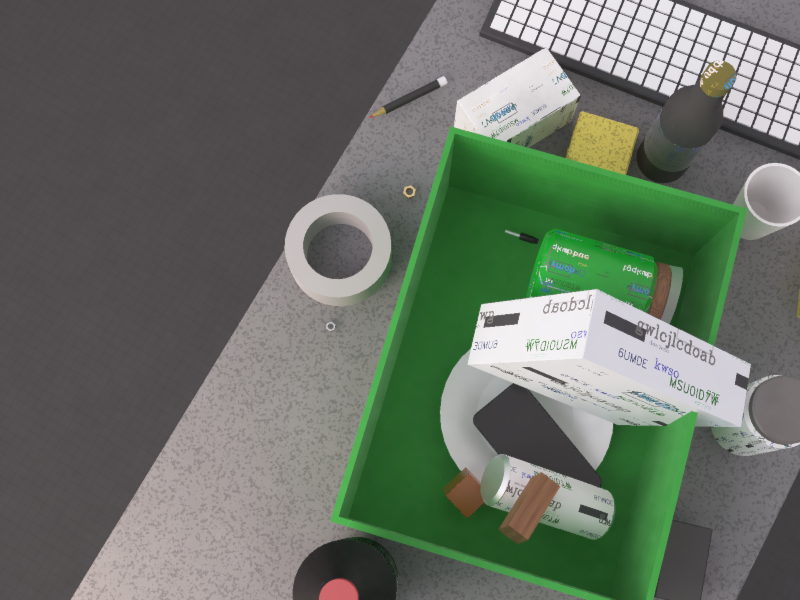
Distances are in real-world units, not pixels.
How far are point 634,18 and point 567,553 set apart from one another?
0.618 meters

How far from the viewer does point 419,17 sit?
2.011m

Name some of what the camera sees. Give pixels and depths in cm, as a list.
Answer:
- box (521, 102): 115.4 cm
- jar (765, 418): 101.7 cm

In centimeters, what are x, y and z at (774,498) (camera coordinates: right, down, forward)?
(40.3, 21.4, 114.1)

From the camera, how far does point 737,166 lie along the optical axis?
3.999 feet

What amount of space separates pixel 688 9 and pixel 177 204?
40.64 inches

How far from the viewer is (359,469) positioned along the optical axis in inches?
42.70

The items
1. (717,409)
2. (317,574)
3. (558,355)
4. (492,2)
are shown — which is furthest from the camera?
(492,2)

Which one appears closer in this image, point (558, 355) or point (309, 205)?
point (558, 355)

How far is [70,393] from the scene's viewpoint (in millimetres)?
1866

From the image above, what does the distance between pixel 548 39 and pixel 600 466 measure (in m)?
0.493

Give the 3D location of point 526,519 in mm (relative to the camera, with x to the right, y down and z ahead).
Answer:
(119, 207, 999)

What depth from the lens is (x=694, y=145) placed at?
109.4 centimetres

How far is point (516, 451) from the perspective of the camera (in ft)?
3.665

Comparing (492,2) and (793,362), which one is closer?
(793,362)

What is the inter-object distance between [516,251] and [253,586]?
465mm

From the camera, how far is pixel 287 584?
3.692 feet

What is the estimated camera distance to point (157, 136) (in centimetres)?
196.4
